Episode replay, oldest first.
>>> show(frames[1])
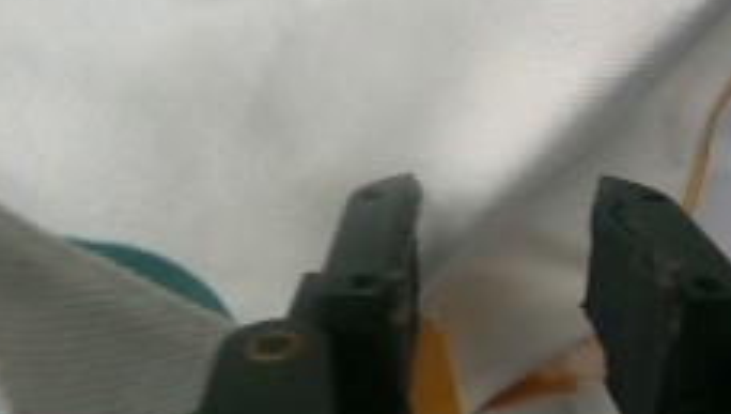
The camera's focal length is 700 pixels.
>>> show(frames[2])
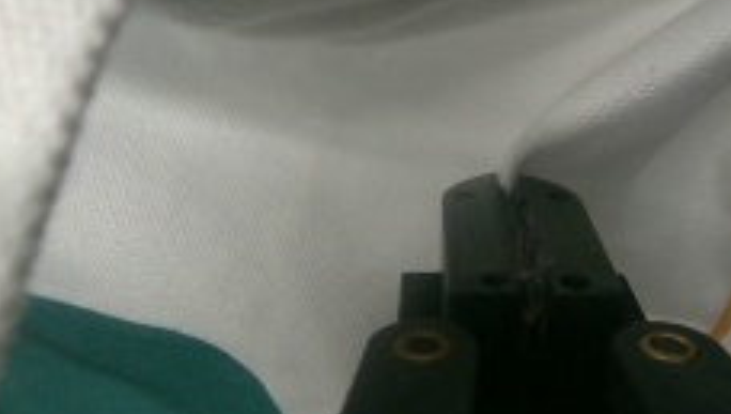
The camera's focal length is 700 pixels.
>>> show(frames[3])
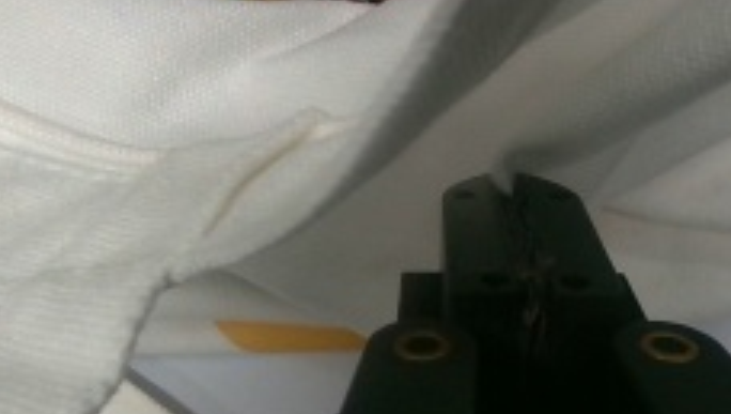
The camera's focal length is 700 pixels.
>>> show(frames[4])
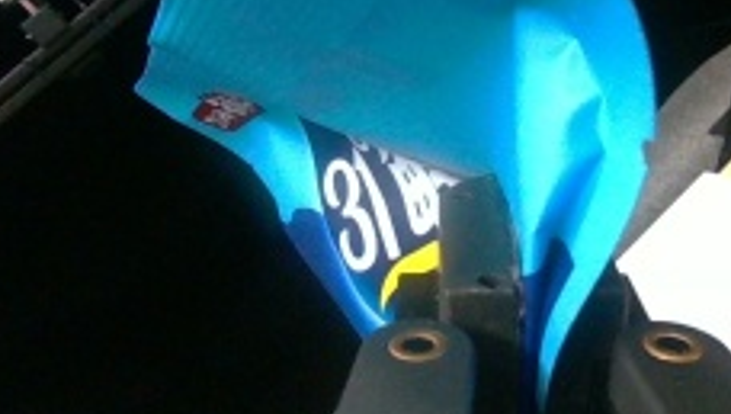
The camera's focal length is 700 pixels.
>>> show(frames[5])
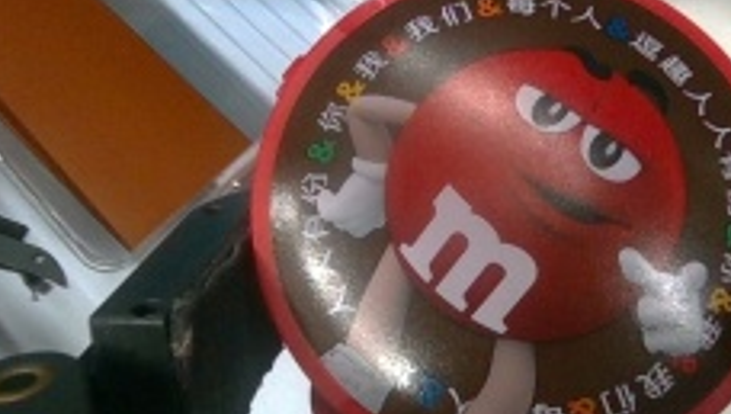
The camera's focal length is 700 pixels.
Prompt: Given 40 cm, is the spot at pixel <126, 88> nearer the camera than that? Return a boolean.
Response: true

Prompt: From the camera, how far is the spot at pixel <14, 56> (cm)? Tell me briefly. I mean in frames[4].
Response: Estimated at 97.9 cm.

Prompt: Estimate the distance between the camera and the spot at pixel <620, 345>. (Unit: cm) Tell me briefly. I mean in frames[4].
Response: Close to 7.1 cm.

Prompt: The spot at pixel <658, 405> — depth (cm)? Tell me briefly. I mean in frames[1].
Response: Estimated at 7.5 cm.

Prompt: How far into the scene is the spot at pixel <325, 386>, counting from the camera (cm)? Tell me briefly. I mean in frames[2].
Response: It's about 19.0 cm away.

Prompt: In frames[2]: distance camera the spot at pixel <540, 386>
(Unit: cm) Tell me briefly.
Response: The depth is 7.9 cm.

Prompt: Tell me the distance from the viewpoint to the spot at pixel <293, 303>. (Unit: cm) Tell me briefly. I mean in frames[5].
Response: It's roughly 8.3 cm from the lens.

